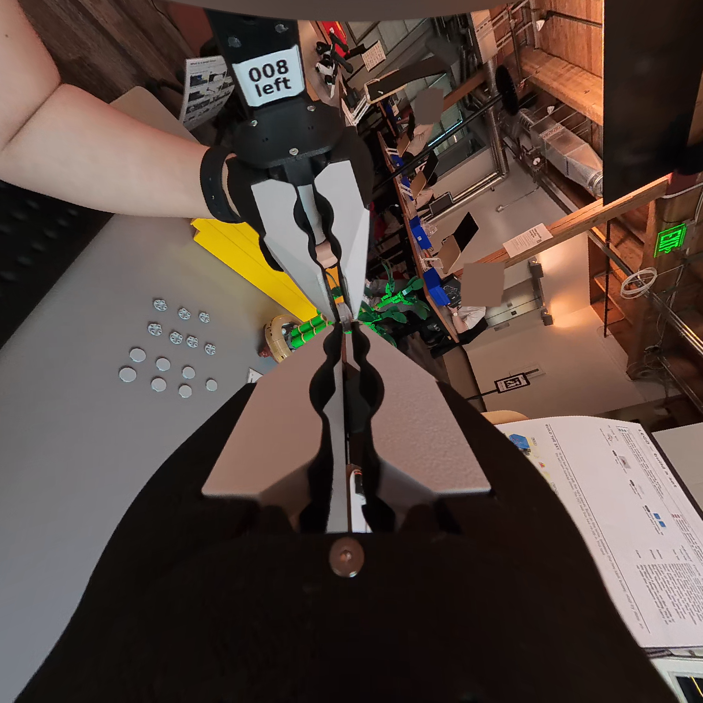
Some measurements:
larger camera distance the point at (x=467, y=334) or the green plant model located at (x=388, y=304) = The point at (x=467, y=334).
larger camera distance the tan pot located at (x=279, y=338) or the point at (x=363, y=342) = The tan pot located at (x=279, y=338).
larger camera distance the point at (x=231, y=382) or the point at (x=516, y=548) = The point at (x=231, y=382).
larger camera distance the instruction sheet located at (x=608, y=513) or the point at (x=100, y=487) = The instruction sheet located at (x=608, y=513).
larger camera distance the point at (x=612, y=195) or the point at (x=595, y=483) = The point at (x=612, y=195).
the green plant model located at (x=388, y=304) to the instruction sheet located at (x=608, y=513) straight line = 43.8 centimeters.
